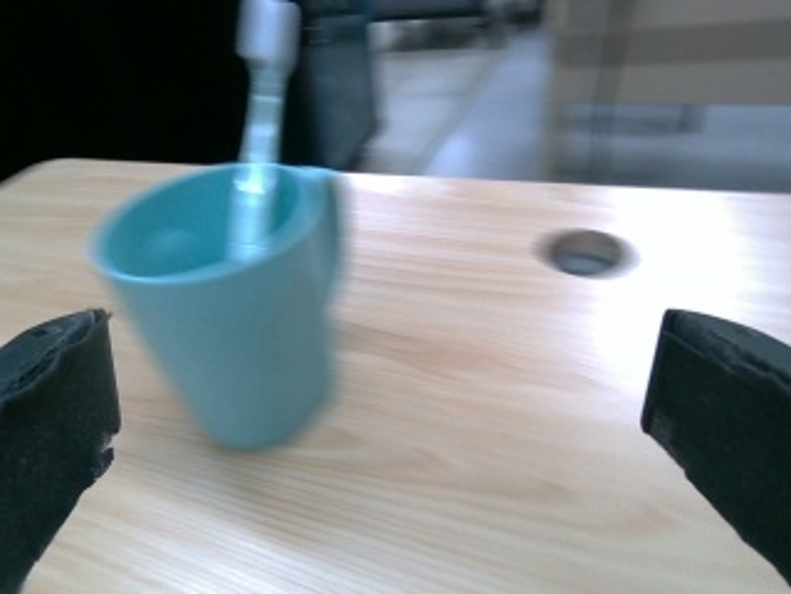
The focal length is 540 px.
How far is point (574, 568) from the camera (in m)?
0.178
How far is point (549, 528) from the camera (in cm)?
19.0
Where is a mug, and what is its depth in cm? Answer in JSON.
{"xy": [233, 318], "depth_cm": 18.5}
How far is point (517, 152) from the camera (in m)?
1.915
